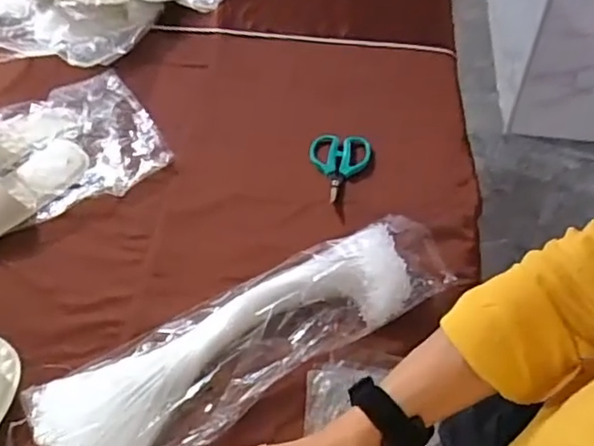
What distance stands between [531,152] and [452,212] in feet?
4.307

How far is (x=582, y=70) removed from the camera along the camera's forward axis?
1.814 m

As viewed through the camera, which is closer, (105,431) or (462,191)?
(105,431)

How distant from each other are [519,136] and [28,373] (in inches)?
68.61

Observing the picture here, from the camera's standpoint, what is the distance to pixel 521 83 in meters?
1.855

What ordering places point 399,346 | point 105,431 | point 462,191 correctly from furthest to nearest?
point 462,191
point 399,346
point 105,431

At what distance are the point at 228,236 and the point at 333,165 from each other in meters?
0.190

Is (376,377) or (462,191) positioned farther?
(462,191)

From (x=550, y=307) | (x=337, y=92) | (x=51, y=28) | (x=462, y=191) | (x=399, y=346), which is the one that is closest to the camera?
(x=550, y=307)

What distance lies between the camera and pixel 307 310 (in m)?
0.654

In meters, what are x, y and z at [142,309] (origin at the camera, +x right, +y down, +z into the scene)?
(-0.180, 0.101, 0.694)

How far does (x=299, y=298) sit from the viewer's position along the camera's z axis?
2.161 ft

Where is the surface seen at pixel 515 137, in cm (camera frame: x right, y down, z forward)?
(71.6, -28.0, 197.8)

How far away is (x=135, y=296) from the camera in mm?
705

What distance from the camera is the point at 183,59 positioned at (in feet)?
3.391

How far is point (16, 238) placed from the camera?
75.6 centimetres

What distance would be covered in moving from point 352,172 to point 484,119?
1366 millimetres

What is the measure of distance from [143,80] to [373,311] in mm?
584

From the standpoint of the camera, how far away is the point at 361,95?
109.7 cm

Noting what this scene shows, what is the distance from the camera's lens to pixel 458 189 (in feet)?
2.689

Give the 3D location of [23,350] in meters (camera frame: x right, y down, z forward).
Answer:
(-0.300, 0.141, 0.652)

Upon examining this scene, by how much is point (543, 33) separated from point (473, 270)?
51.36 inches

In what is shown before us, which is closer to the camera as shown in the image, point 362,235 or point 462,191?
point 362,235
